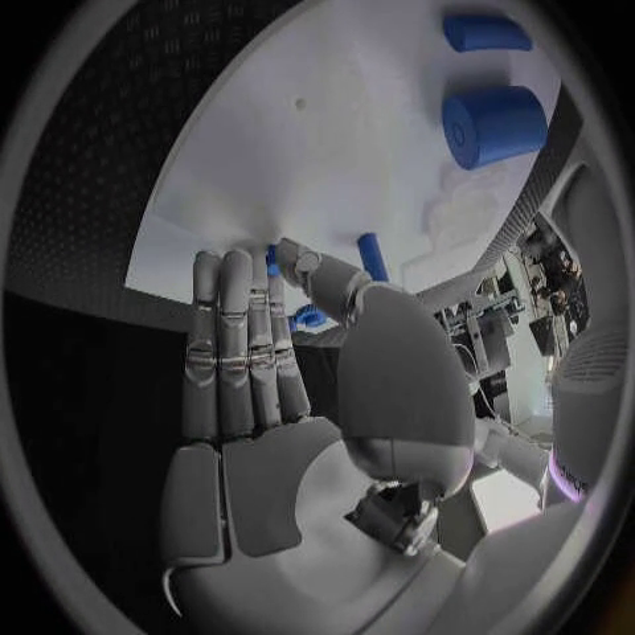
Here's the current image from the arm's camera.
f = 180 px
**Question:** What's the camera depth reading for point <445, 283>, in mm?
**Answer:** 335

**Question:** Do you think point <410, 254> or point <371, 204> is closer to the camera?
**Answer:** point <371, 204>

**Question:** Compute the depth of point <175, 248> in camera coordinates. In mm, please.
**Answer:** 106

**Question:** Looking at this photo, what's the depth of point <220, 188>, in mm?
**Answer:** 83

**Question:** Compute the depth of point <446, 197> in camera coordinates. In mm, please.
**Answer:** 114

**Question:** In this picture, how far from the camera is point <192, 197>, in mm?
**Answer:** 80

